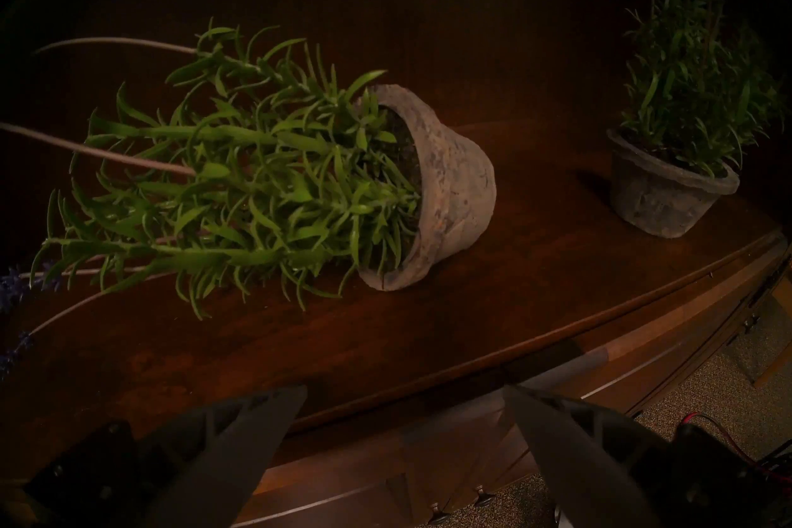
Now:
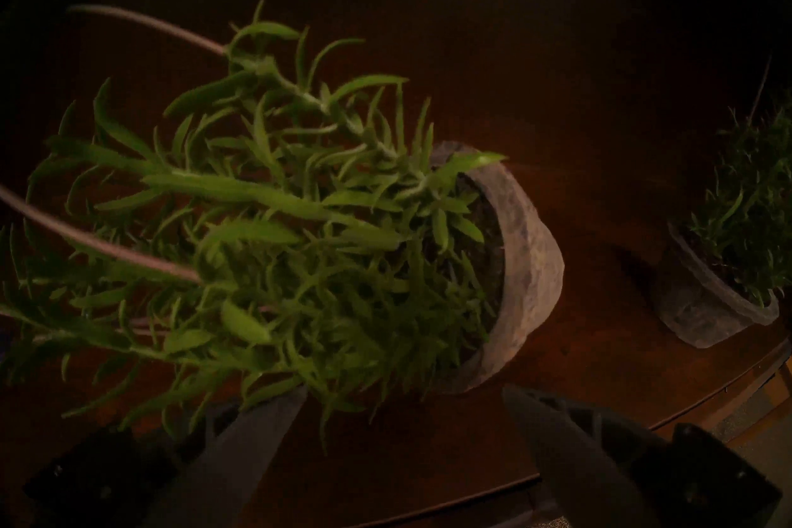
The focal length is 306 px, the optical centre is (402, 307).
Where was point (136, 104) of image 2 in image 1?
hidden
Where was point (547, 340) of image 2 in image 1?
[509, 249]
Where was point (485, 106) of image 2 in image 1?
[433, 76]
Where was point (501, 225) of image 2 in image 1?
[409, 128]
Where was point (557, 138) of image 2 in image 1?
[508, 91]
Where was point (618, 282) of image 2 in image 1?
[579, 197]
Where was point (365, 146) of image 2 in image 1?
[290, 87]
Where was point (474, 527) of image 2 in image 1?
[456, 400]
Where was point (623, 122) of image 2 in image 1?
[569, 64]
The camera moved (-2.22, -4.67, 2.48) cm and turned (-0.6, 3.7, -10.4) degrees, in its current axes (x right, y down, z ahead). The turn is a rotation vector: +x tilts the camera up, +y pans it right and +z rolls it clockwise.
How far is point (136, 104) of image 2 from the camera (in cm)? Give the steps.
In image 1: hidden, so can't triangulate
Estimated depth ≈ 19.0 cm
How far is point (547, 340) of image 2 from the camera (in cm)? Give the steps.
In image 1: (509, 249)
Lens distortion: small
Without the rotation = (509, 249) rotated by (0.6, -3.7, 10.4) degrees = (496, 265)
Shift in y = 265 - 340 = -75 px
Pixels from centre = 265 - 307 = -42 px
Depth = (focal length * move down - pixels from centre * move ahead) / shift = (306 * (-4.67) - (-42) * 2.48) / (-75) = (-1429.02 - (-104.16)) / (-75) = -1324.86 / (-75) = 17.7 cm
